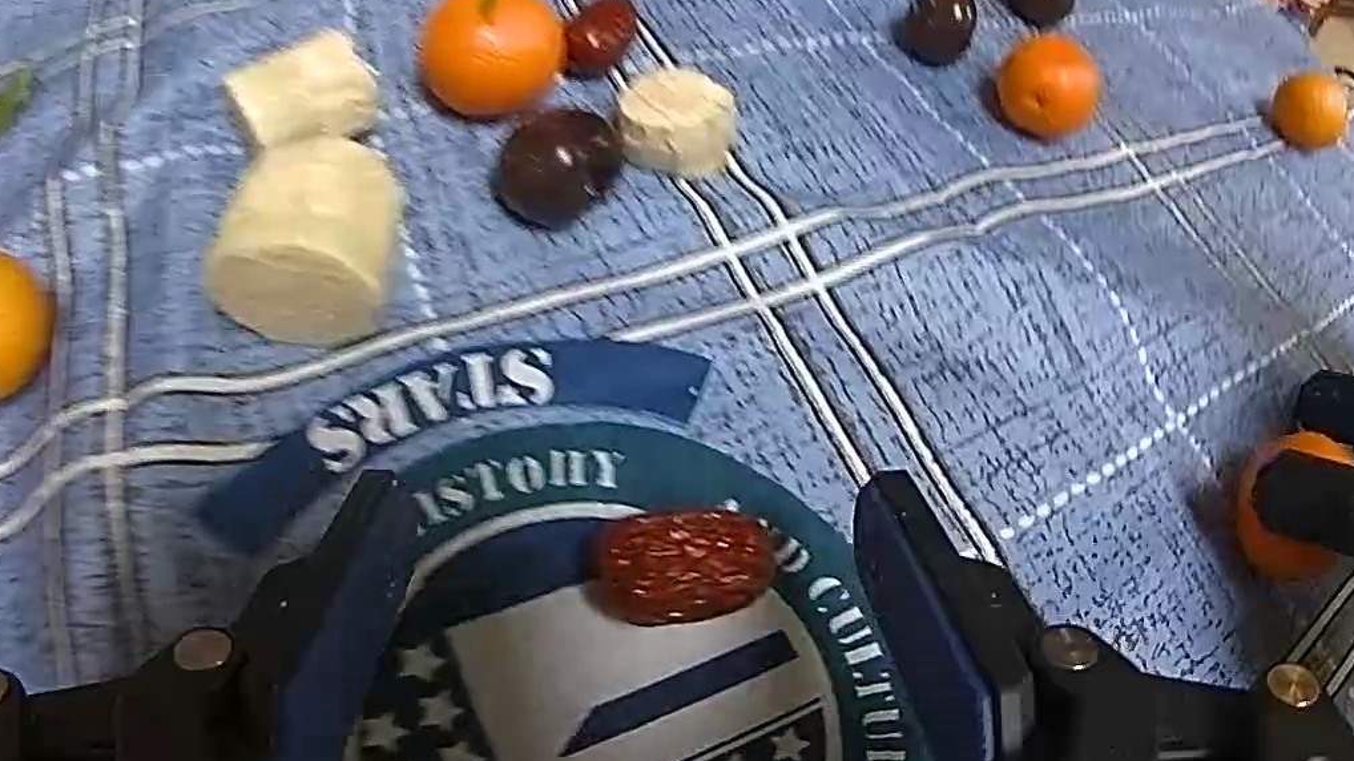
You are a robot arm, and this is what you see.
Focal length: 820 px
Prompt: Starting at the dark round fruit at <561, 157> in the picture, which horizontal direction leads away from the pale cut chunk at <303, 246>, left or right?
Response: Right

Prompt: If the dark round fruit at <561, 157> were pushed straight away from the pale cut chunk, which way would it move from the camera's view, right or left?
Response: Right

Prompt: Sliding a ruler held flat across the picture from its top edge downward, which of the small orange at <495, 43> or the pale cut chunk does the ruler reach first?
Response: The small orange

